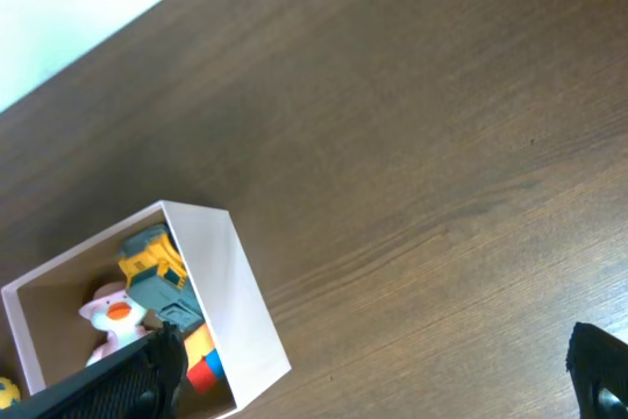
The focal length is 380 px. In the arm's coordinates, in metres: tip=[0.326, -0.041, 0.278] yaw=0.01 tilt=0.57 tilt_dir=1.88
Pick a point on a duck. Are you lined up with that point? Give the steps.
Duck: at (113, 313)
Going straight down, the gripper lands at: (421, 276)
Gap right in the image ≈ -0.308 m
Gap up in the image ≈ -0.041 m
Image right, in the arm's axes = (cos(yaw), sin(yaw)) = (cos(0.01), sin(0.01)) = (1.000, 0.010)
Image up, in the arm's axes = (-sin(yaw), cos(yaw)) = (-0.010, 1.000)
Move = gap right × image right + gap up × image up = -0.308 × (1.000, 0.010) + (-0.041) × (-0.010, 1.000) = (-0.308, -0.044) m
Target = tip + move = (0.326, -0.041) + (-0.308, -0.044) = (0.018, -0.085) m
Distance to move = √((-0.308)² + (-0.044)²) = 0.311 m
Lined up (within 0.02 m)? 0.311 ≥ 0.02, so no
